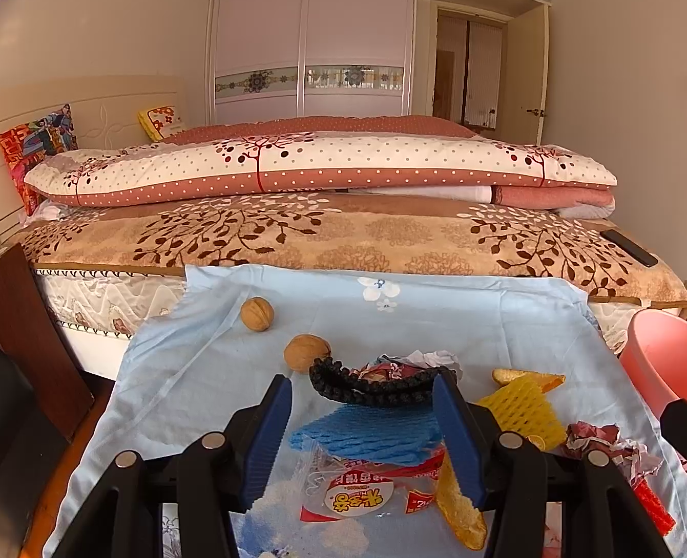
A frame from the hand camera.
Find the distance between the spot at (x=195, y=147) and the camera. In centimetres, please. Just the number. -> 66.9
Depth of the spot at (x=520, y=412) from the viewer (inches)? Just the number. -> 6.5
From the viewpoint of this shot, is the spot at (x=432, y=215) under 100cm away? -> yes
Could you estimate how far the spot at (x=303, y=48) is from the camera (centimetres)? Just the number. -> 209.7
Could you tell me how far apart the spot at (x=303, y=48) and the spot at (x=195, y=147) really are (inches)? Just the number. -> 84.1
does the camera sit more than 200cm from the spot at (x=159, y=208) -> no
